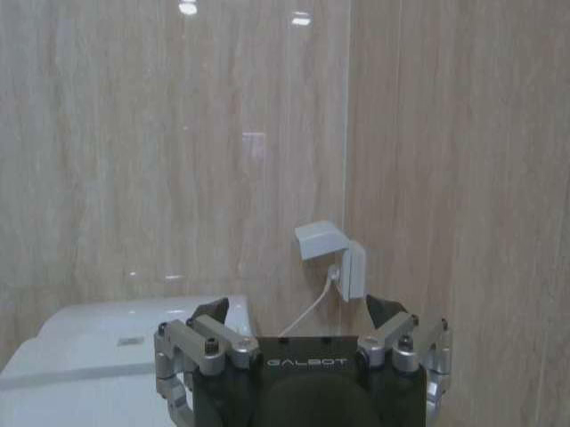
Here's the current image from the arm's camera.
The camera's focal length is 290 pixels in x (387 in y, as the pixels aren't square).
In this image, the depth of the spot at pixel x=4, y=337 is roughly 0.689m.
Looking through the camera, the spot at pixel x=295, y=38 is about 0.714m away.
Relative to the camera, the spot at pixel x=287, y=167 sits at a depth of 0.742m.
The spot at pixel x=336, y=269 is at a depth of 0.670m.
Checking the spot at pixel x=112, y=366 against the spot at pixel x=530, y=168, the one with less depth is the spot at pixel x=530, y=168.
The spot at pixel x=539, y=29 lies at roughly 0.268m from the camera.
